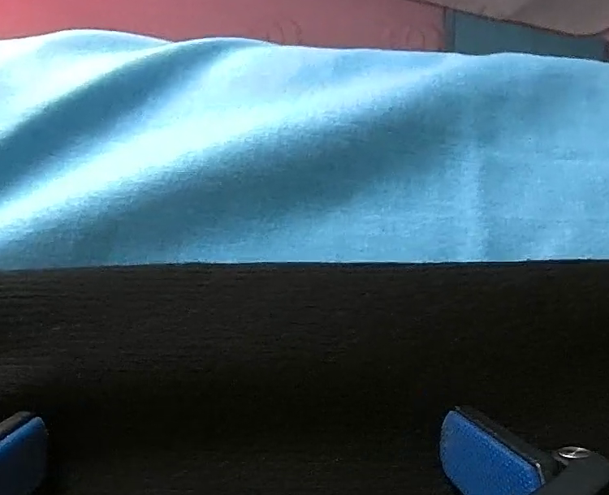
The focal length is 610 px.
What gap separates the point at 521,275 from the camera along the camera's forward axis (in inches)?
6.58

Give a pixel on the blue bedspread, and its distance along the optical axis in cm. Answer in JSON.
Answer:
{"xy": [217, 160], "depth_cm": 19.2}

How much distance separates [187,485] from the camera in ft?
0.439

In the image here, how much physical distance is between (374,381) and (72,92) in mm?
155

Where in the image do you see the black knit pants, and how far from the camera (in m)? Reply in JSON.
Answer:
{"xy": [257, 363], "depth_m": 0.150}

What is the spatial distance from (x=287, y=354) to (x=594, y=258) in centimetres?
10.3

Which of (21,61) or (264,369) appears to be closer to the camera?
(264,369)

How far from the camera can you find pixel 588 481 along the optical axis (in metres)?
0.089

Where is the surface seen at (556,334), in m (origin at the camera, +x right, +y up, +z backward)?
(0.071, -0.024, -0.158)

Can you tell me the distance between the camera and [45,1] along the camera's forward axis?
585 millimetres

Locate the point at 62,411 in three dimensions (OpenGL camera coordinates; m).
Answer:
(-0.060, -0.041, -0.138)

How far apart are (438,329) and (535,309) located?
30 mm

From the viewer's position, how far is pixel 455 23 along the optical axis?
61.8 cm

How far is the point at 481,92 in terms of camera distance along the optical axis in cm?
21.7

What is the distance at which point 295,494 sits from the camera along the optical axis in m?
0.134

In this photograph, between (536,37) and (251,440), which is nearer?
(251,440)

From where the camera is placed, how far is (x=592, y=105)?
21.9 centimetres

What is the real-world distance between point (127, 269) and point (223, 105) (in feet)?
0.263

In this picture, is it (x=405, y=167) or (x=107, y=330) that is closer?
(x=107, y=330)
